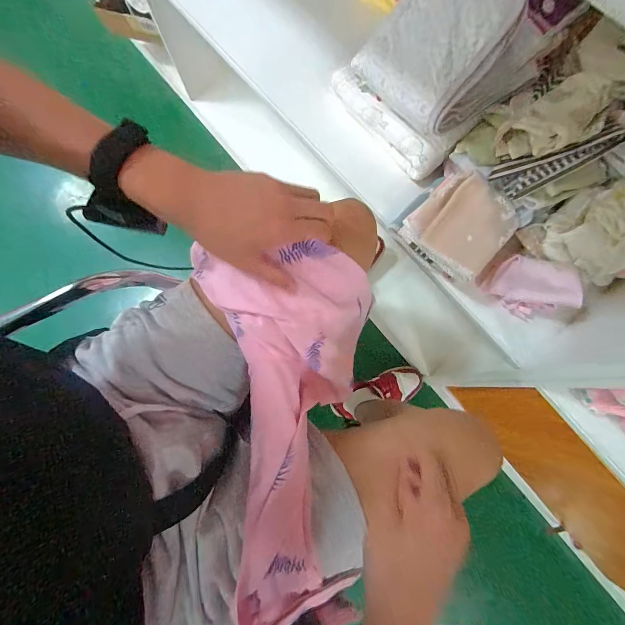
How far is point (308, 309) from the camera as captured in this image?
1.194 ft

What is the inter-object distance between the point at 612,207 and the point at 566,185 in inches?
2.40

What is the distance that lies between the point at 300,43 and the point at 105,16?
0.630 metres

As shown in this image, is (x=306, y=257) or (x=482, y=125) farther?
(x=482, y=125)

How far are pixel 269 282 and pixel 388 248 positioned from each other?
683 mm

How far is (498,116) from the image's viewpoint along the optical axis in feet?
1.602

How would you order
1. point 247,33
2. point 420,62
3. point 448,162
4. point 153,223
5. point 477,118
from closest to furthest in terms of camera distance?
point 153,223 < point 420,62 < point 477,118 < point 448,162 < point 247,33

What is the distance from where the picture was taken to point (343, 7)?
82.7 cm

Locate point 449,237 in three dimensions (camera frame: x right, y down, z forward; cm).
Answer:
(19.8, -10.8, 46.0)

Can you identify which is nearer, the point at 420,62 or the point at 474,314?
the point at 420,62

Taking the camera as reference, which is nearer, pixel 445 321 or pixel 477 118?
pixel 477 118

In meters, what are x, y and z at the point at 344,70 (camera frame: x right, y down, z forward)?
(0.057, -0.421, 0.555)

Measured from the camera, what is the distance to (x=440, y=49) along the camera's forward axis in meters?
0.434

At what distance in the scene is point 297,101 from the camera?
1.059m

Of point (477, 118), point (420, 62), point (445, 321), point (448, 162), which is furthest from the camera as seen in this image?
point (445, 321)

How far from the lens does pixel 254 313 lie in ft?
1.146

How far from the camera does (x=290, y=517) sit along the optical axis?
35.0 centimetres

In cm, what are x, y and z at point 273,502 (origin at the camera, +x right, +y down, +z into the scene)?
(-4.3, 20.7, 34.7)

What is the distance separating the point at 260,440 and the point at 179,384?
125mm

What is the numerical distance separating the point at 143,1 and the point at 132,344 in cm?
126.1

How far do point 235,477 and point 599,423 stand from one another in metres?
0.585

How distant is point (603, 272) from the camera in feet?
1.485

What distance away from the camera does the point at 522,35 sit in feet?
1.369
